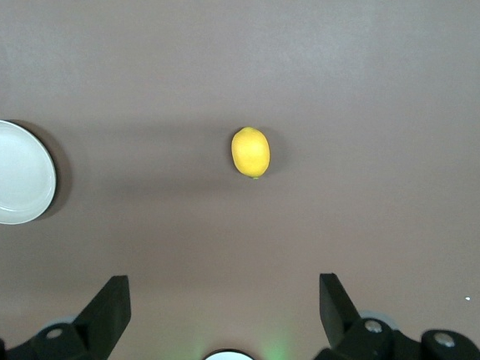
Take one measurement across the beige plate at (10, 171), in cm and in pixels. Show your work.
Physical size ~ 19.3 cm
Edge pixels: (17, 124), (17, 224)
Size in pixels = 224 - 124 = 100 px
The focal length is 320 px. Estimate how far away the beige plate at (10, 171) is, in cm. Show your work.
Distance from the camera = focal length * physical size / size in pixels = 320 * 19.3 / 100 = 61.8 cm
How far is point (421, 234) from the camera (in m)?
0.61
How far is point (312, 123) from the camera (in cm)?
56.4
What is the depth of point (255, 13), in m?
0.52
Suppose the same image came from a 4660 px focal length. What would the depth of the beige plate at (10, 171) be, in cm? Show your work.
Distance from the camera = focal length * physical size / size in pixels = 4660 * 19.3 / 100 = 899.4 cm
